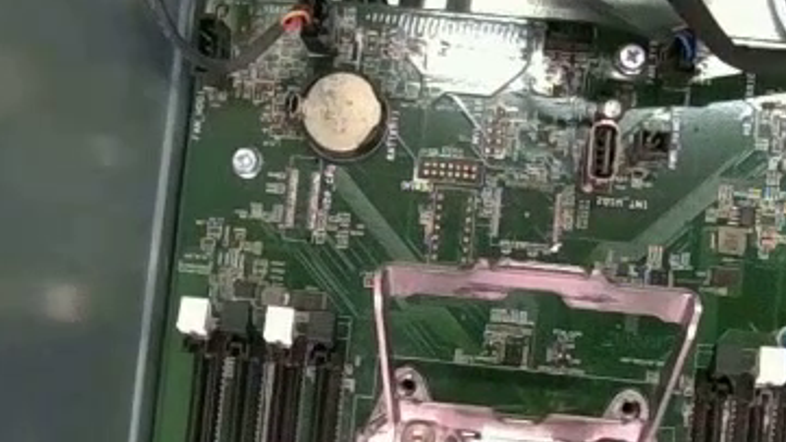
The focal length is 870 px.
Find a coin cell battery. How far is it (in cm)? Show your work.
Location: (345, 107)
Endpoints: (313, 140), (370, 83)
Span in the image = √((370 - 313)² + (140 - 83)²) = 81 px
Actual span ≈ 2.0 cm
Distance = focal length × actual span / span in the image = 870 × 2.0 / 81 = 21.5 cm
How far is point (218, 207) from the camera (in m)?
0.223
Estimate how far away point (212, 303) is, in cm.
22.2
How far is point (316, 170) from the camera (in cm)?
22.3
